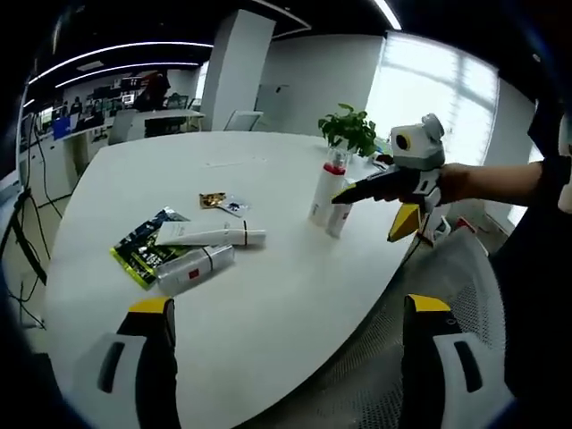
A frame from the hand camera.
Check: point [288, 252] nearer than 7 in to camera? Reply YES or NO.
NO
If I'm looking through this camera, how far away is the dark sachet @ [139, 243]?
9.4 in
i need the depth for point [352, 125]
38.0 in
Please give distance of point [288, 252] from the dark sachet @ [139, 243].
10.3 in
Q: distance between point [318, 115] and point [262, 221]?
113.2 in
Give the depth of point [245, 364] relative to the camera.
6.0 in
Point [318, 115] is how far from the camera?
107.2 in
